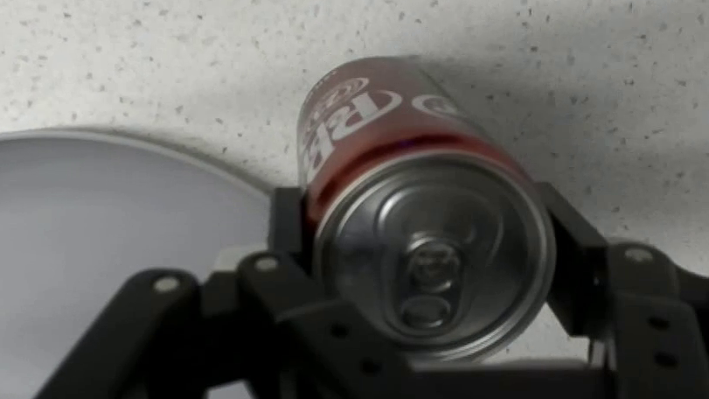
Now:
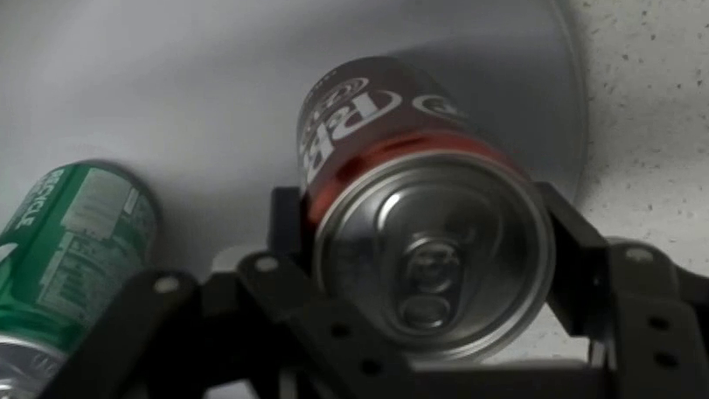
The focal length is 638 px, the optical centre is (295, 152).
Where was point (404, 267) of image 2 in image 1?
moved
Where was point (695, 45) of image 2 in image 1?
hidden
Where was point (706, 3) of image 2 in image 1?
hidden
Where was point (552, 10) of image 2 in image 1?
hidden
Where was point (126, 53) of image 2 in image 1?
out of view
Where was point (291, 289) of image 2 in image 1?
on the gripper
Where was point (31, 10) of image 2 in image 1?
out of view
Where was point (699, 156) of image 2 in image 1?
out of view
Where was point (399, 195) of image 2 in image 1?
moved
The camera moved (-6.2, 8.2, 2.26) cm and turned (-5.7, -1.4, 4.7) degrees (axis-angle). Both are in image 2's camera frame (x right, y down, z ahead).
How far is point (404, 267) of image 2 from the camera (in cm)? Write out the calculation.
Match in image 1: it moved, so can't triangulate
Depth ≈ 14.2 cm
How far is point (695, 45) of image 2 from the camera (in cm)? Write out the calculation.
Match in image 1: hidden, so can't triangulate
Depth ≈ 26.4 cm
